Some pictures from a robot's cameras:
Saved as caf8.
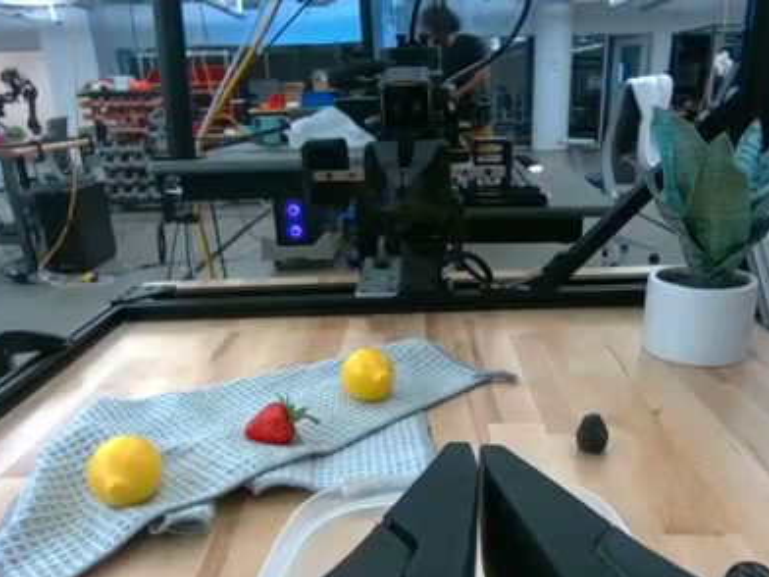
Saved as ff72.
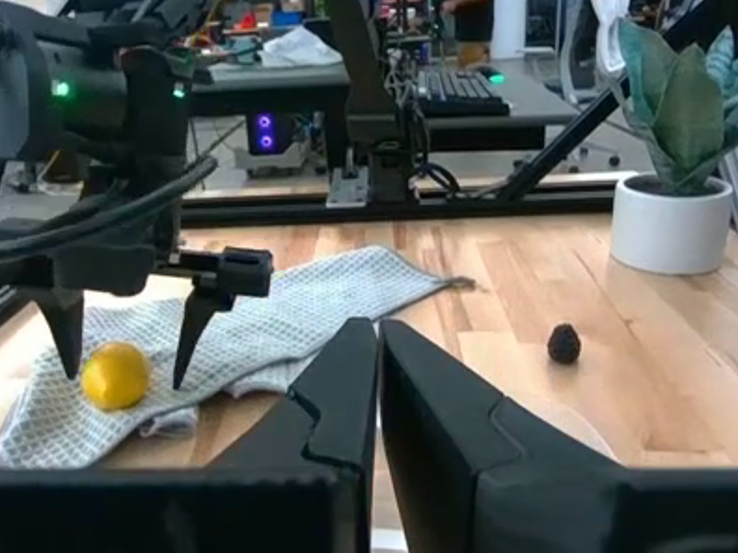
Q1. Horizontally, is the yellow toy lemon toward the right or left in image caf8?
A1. Left

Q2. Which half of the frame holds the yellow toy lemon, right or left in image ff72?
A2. Left

